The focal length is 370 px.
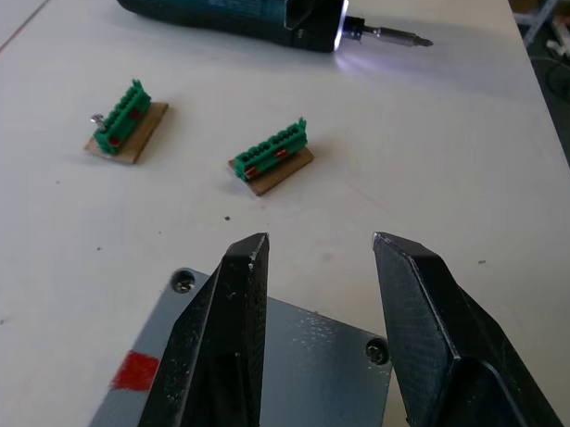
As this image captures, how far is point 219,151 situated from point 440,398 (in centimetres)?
18.2

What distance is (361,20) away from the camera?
266 mm

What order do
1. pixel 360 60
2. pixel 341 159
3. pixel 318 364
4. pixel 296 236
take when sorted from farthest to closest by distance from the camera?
pixel 360 60 > pixel 341 159 > pixel 296 236 > pixel 318 364

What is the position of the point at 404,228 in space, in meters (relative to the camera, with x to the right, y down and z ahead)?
(0.064, 0.008, 0.196)

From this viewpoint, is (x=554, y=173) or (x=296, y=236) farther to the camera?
(x=554, y=173)

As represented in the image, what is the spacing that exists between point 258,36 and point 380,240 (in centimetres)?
22.9

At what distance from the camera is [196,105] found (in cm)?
23.8

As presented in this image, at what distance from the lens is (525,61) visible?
0.296 meters

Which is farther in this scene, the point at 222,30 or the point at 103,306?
the point at 222,30

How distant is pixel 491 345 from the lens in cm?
6.0

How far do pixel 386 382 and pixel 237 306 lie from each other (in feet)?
0.204

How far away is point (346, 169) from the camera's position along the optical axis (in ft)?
0.710

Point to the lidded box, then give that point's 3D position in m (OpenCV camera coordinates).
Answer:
[295, 365], at (0.003, 0.045, 0.106)

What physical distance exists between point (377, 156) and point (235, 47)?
0.459 feet

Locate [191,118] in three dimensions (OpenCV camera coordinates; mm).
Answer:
(-59, -61, 231)

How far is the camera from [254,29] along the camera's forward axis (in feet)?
0.882

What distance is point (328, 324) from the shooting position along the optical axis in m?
0.113

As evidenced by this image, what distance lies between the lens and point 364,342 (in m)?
0.110
